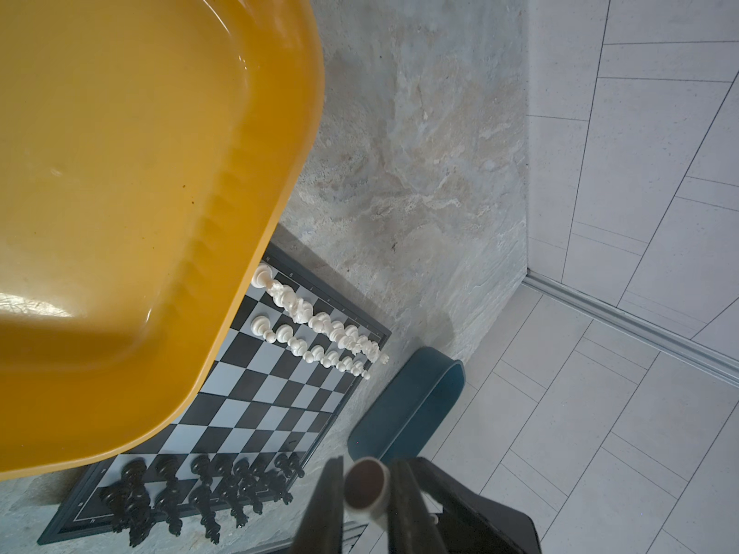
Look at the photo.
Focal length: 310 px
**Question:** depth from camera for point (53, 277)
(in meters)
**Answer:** 0.166 m

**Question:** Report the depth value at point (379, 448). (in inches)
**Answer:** 17.8 in

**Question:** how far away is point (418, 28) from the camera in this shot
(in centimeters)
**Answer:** 27.9 cm

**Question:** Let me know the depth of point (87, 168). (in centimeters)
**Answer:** 16.1 cm

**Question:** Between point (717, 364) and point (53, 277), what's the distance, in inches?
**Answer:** 40.6 in

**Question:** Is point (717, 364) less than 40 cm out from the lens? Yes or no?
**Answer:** no

